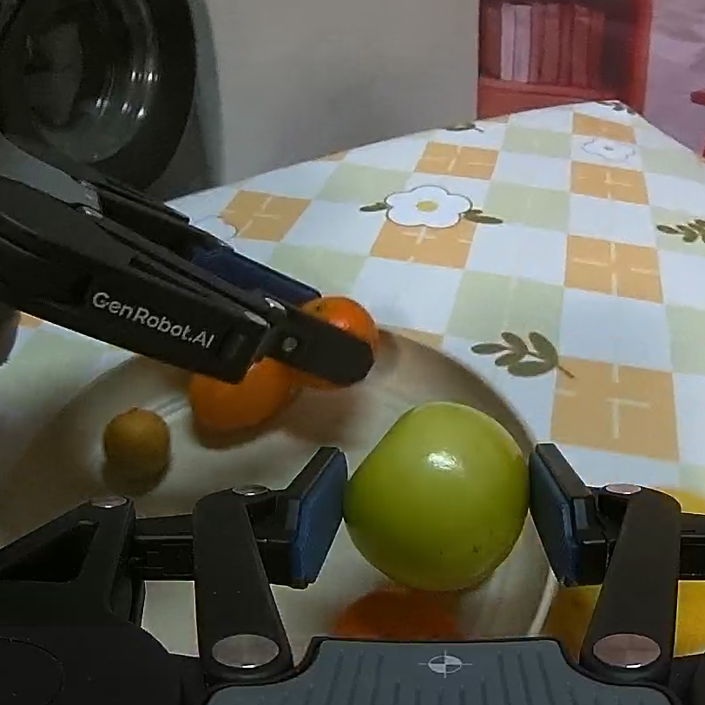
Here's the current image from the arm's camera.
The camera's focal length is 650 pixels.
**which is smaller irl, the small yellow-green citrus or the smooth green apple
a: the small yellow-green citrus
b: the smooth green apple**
a: the small yellow-green citrus

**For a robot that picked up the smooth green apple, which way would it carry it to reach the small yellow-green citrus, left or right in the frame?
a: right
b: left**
b: left

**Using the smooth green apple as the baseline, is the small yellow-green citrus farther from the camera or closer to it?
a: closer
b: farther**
b: farther

